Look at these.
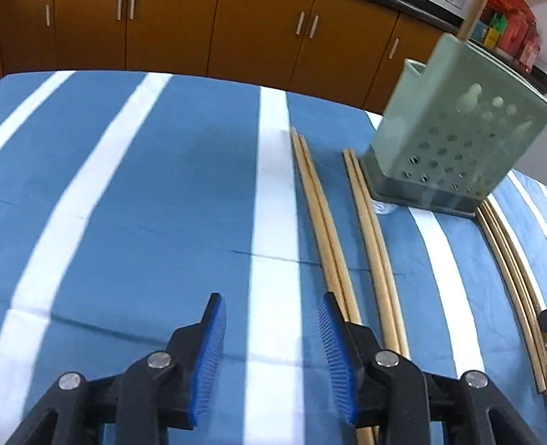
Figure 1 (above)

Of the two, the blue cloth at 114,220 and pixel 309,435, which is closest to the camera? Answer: pixel 309,435
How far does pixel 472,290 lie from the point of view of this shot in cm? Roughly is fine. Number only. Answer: 20
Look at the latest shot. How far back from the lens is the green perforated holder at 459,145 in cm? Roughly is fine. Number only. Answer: 20
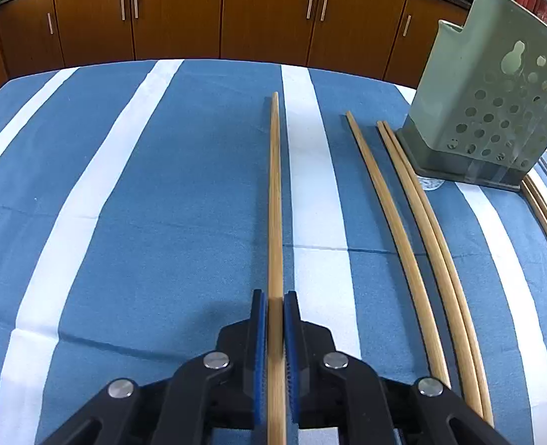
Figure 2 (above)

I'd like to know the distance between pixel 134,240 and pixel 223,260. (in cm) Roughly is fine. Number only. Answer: 5
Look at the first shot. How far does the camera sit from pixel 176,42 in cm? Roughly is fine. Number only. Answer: 111
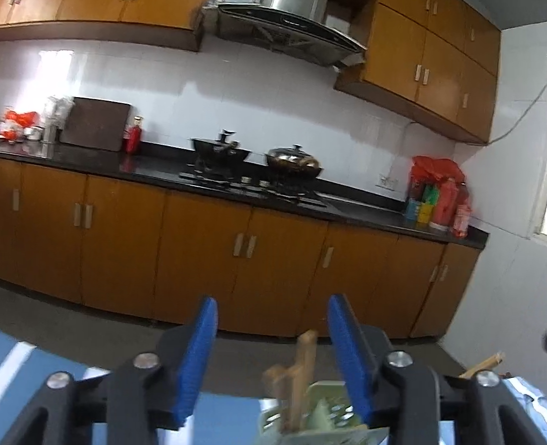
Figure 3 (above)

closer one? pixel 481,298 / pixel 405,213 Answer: pixel 481,298
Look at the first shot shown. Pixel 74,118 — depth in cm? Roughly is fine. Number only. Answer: 23
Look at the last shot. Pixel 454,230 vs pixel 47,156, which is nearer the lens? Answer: pixel 47,156
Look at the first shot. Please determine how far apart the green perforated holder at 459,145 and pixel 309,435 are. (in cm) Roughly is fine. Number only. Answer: 22
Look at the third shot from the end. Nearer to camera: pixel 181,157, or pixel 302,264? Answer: pixel 302,264
